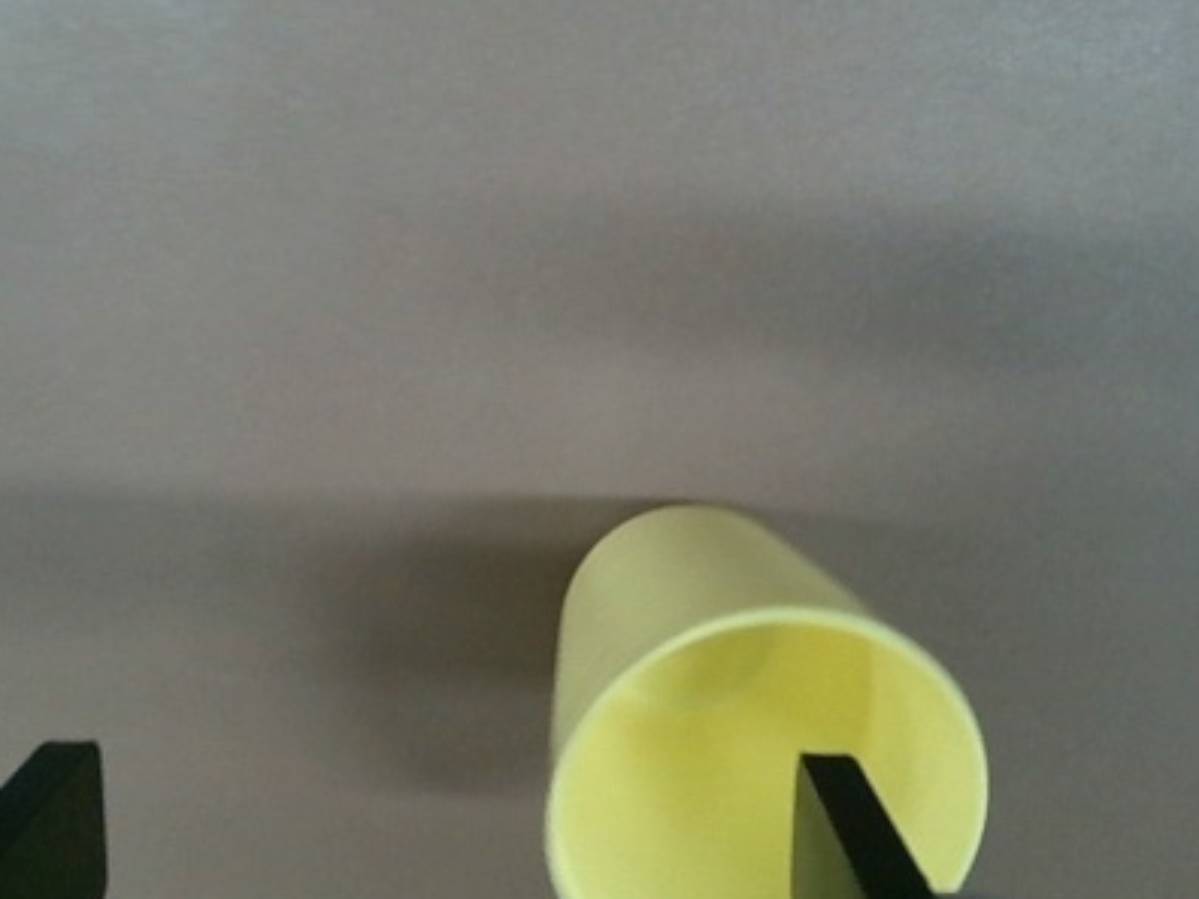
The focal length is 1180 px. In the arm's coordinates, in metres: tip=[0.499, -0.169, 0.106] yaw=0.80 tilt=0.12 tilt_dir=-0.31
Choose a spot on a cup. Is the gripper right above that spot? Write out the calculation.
Cup: at (691, 827)
Spot straight below the gripper: (453, 551)
Offset right in the picture ≈ 0.047 m
Offset up in the picture ≈ -0.047 m
Picture right, in the arm's axes = (cos(yaw), sin(yaw)) = (cos(0.80), sin(0.80)) = (0.697, 0.717)
Picture up, in the arm's axes = (-sin(yaw), cos(yaw)) = (-0.717, 0.697)
Move = offset right × picture right + offset up × picture up = 0.047 × (0.697, 0.717) + (-0.047) × (-0.717, 0.697) = (0.066, 0.001) m
Target = tip + move = (0.499, -0.169) + (0.066, 0.001) = (0.565, -0.168) m
Distance to move = √(0.066² + 0.001²) = 0.066 m
Lined up (within 0.02 m)? 0.066 ≥ 0.02, so no
